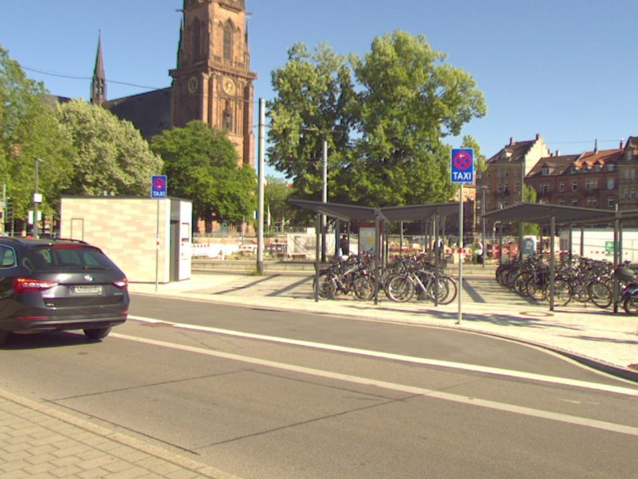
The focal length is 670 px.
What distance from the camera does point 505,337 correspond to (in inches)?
420

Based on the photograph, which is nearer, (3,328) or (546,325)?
(3,328)

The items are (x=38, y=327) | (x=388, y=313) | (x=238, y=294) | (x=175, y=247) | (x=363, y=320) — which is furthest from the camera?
(x=175, y=247)

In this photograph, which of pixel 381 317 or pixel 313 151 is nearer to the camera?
pixel 381 317

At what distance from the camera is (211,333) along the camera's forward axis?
37.5ft

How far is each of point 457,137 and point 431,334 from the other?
52119mm

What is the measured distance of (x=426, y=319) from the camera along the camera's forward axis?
13.6 metres

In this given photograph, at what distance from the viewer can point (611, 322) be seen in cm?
1425

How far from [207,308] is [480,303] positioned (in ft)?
24.1

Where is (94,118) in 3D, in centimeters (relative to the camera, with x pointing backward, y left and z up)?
(-7402, 2489, 1309)

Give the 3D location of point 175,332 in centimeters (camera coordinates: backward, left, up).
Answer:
(-1155, 248, -155)

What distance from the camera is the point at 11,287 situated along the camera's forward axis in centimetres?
870

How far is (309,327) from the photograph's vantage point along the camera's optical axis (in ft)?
40.0

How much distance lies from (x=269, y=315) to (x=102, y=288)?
5.24 metres

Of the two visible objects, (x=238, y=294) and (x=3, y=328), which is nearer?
(x=3, y=328)

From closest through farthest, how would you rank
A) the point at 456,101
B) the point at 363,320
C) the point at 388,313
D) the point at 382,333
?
the point at 382,333
the point at 363,320
the point at 388,313
the point at 456,101

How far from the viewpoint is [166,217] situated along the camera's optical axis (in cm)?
2229

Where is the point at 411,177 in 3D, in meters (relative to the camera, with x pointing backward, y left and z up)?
(-58.15, -8.11, 5.24)

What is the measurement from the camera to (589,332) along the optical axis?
40.0 ft

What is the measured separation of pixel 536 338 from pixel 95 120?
6959 centimetres

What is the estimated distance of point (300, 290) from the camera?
836 inches

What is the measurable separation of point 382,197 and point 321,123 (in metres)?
10.1

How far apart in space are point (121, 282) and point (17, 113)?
58.7 meters
